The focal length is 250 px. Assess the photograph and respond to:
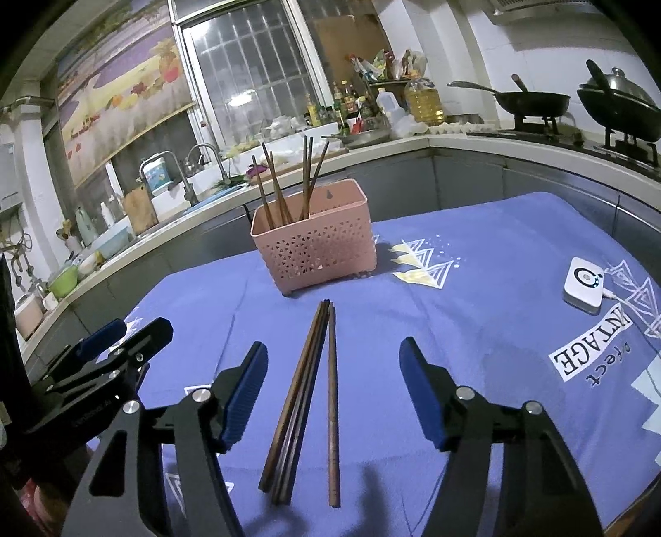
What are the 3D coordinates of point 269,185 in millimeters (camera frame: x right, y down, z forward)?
(-216, -332, 804)

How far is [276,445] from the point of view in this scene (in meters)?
0.189

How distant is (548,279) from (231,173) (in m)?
1.380

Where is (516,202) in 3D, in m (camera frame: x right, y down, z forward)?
(0.398, -0.173, 0.425)

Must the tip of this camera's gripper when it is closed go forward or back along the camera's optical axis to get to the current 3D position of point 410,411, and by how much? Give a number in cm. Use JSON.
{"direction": "forward", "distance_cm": 6.0}

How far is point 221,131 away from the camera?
122.4 centimetres

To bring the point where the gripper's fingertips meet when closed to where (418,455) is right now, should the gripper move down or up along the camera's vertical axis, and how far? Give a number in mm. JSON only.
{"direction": "down", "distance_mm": 98}

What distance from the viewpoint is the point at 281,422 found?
0.207 m

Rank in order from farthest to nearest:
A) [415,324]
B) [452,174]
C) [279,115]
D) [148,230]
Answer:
[279,115]
[148,230]
[452,174]
[415,324]

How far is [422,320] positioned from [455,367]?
71mm

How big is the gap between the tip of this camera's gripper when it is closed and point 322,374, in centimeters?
13.3

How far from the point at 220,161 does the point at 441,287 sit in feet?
3.901

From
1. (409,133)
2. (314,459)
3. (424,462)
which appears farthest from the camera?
(409,133)

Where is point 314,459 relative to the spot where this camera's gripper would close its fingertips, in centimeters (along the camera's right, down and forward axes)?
(-1.6, 11.3, 4.8)

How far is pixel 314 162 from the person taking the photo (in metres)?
0.857

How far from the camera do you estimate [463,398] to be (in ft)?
0.226

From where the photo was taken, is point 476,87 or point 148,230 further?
point 148,230

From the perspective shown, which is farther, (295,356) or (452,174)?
(452,174)

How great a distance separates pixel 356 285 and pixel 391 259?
0.249 ft

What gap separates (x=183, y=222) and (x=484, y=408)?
0.964m

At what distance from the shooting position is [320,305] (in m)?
0.330

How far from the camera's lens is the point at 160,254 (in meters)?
0.810

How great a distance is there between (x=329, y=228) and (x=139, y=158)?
156.0 centimetres

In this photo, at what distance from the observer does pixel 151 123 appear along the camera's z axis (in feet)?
3.195

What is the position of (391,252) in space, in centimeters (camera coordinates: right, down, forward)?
(9.4, -4.9, 39.8)

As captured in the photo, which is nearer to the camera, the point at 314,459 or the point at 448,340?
the point at 314,459

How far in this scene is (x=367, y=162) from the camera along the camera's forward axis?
843 mm
